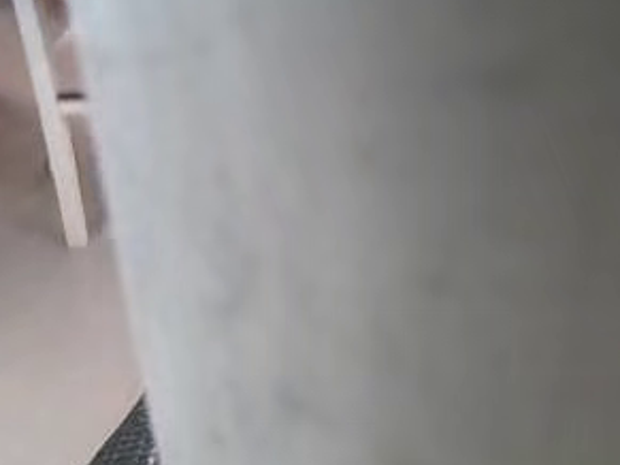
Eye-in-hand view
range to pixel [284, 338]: 5.3 centimetres.
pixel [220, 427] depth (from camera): 5.9 centimetres.
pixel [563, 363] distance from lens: 4.9 centimetres.
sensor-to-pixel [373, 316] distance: 5.0 centimetres.
